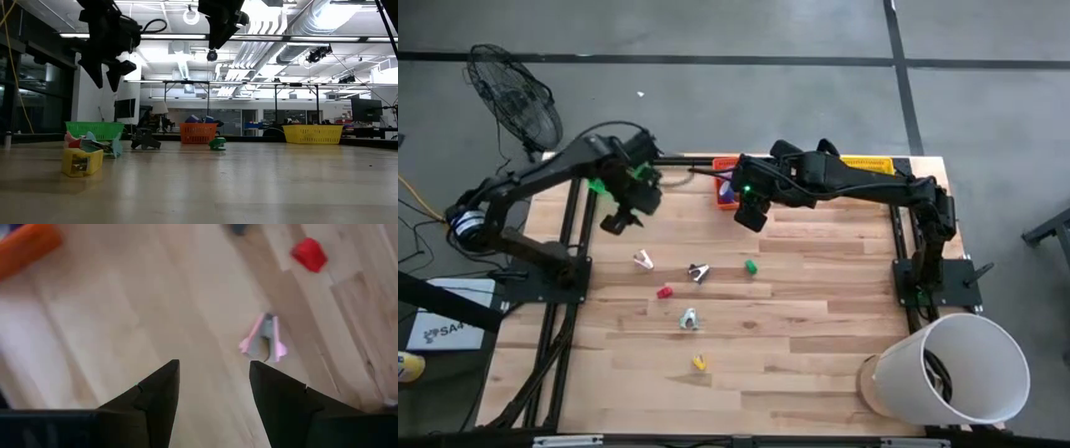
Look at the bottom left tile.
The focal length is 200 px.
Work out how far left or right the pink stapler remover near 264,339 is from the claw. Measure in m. Approximately 0.067 meters right.
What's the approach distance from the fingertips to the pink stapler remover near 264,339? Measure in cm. Still 13.2 centimeters.
